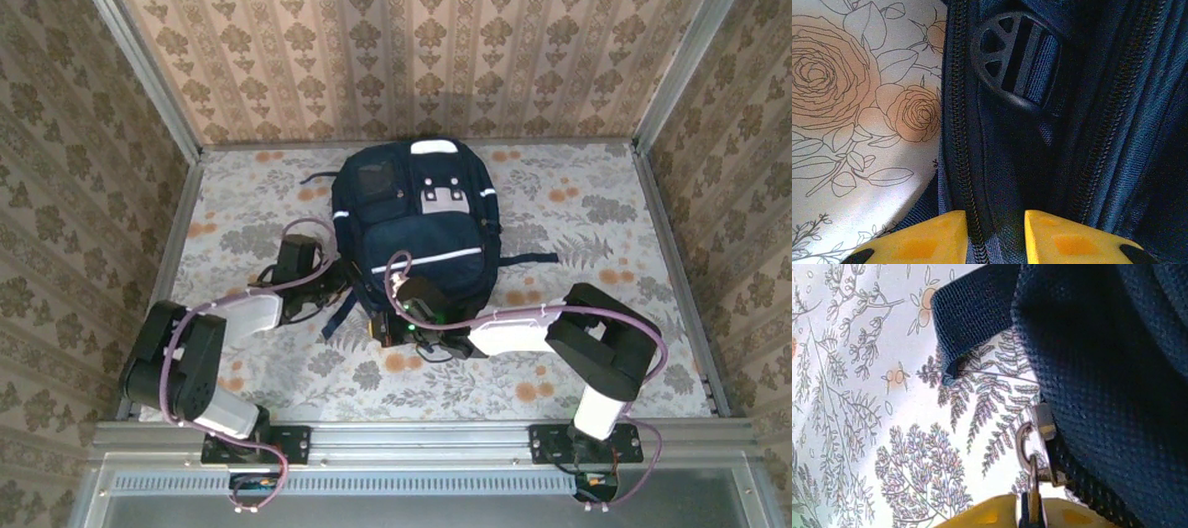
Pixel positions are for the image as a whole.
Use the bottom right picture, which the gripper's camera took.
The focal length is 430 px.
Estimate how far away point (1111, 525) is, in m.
0.077
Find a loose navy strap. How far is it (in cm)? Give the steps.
Location: (972, 308)
Opposite edges: (952, 282), (1000, 332)
Size in the image = sqrt((1000 - 952)**2 + (332 - 282)**2) = 69 px
Actual size ~ 2.5 cm
Depth = focal length * actual size / size in the image = 430 * 2.5 / 69 = 15.6 cm
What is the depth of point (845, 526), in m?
0.236
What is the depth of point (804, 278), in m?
0.317
